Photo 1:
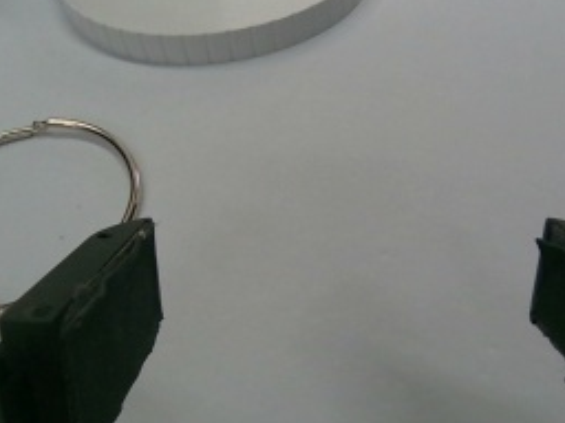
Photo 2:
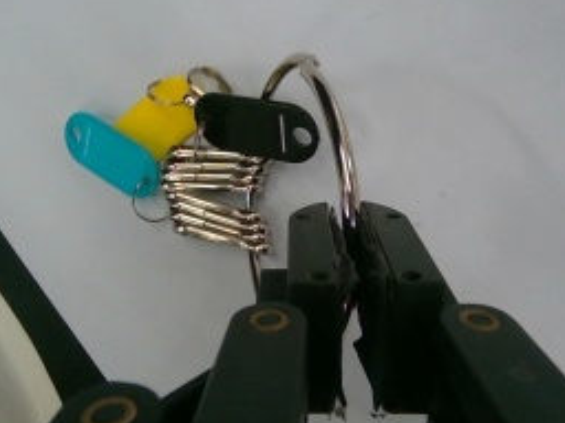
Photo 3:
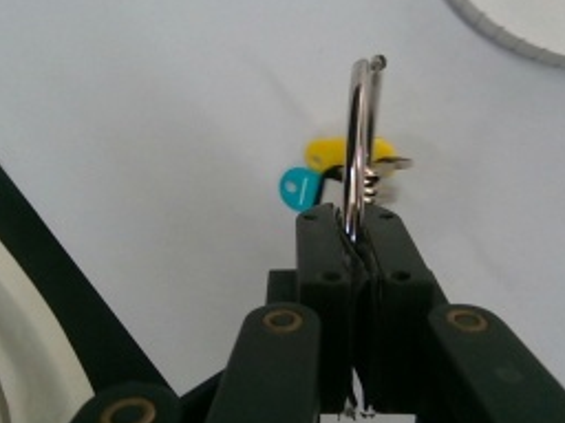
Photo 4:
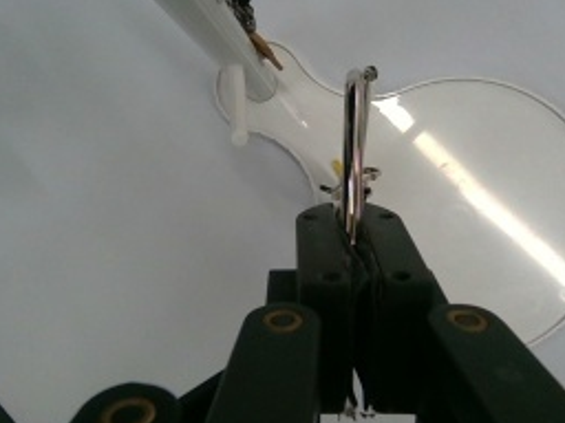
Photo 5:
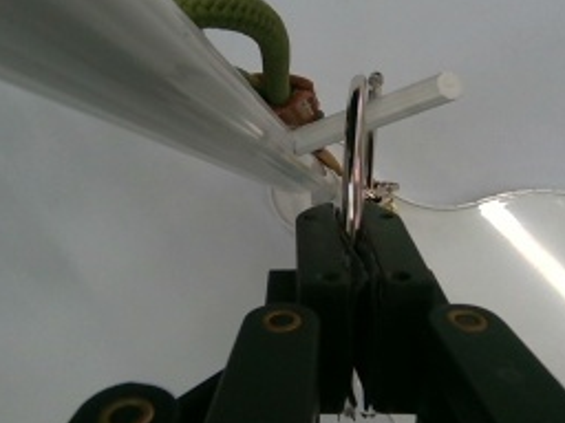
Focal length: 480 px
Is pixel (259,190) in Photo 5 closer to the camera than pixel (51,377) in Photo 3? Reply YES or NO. YES
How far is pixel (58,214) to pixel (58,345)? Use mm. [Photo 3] 132 mm
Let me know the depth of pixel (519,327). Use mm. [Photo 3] 220 mm
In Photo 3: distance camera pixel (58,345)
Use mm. 353 mm
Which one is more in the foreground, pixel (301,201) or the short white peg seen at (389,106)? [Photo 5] the short white peg seen at (389,106)
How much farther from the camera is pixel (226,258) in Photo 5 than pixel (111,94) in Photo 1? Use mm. 78 mm
